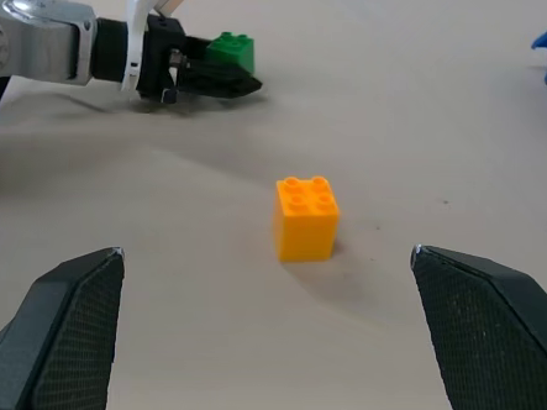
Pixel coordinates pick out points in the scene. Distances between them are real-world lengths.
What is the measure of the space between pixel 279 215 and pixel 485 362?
0.178 metres

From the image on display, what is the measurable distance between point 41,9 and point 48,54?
0.032 meters

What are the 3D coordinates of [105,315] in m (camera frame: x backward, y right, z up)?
(-0.083, -0.030, -0.020)

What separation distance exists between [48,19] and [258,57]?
204 millimetres

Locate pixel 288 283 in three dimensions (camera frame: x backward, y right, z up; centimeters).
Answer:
(-25.5, 0.7, -4.1)

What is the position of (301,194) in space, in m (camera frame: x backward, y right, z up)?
(-0.250, 0.014, 0.005)

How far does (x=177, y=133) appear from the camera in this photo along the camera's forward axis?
1.199 feet

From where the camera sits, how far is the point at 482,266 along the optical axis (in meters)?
0.084

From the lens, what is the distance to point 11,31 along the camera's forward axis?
0.301 meters

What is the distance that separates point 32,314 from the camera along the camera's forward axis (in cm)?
6.5

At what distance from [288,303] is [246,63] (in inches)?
8.90

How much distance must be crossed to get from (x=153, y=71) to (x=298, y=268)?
193 mm

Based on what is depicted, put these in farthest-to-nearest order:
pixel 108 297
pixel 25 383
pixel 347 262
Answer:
pixel 347 262, pixel 108 297, pixel 25 383

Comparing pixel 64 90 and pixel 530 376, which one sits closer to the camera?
pixel 530 376

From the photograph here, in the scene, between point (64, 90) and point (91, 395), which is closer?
point (91, 395)

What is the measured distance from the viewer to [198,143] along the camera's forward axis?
14.09 inches

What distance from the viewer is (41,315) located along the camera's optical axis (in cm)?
6.4

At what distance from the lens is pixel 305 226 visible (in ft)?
0.800

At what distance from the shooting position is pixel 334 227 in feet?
0.809

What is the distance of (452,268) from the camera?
0.088m

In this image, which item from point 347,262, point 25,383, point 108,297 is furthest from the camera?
point 347,262

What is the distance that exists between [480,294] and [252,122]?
12.62 inches
